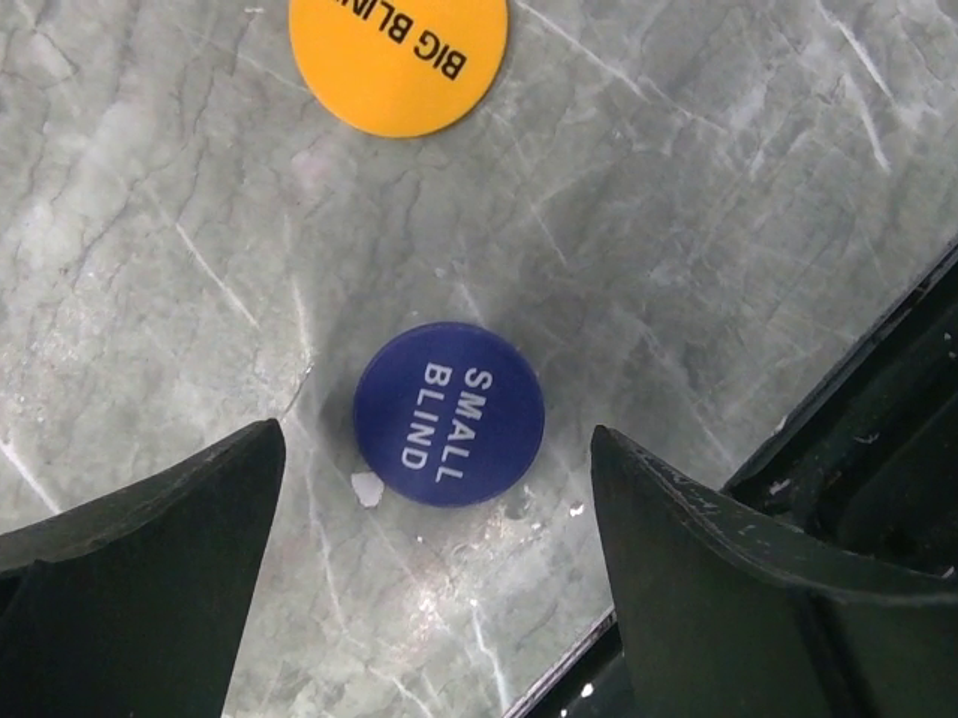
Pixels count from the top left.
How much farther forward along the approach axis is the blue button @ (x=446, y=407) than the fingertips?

1.2 cm.

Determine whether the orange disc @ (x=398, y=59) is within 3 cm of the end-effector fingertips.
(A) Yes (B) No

B

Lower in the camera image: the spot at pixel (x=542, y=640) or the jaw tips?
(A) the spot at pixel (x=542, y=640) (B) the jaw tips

A

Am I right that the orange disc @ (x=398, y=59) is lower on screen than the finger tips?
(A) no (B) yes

A

